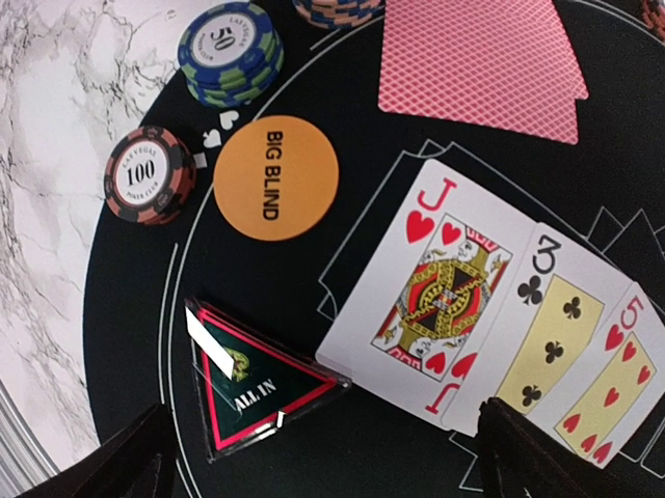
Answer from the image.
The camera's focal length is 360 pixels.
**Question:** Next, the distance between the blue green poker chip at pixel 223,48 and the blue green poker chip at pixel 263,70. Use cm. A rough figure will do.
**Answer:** approx. 2 cm

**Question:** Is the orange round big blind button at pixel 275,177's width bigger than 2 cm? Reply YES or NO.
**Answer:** YES

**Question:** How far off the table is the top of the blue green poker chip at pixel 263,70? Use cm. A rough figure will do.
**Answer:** approx. 2 cm

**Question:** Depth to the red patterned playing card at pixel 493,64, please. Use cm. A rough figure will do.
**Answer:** approx. 13 cm

